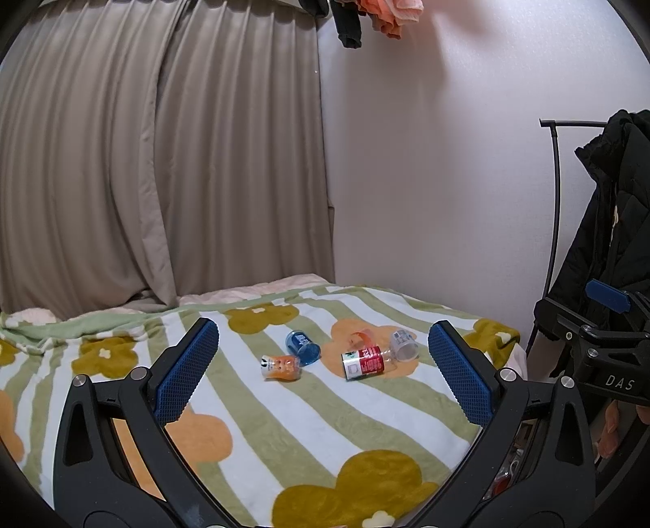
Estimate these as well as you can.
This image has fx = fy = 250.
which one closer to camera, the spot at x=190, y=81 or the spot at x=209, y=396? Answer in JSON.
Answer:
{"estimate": "spot at x=209, y=396"}
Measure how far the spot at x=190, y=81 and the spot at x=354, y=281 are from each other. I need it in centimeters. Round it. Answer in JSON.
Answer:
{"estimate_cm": 138}
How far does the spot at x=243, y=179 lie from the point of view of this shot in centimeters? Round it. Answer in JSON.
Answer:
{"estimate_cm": 119}
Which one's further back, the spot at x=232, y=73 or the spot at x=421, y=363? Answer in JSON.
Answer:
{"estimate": "spot at x=232, y=73"}
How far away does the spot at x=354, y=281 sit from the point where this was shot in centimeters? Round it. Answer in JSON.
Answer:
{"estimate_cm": 139}
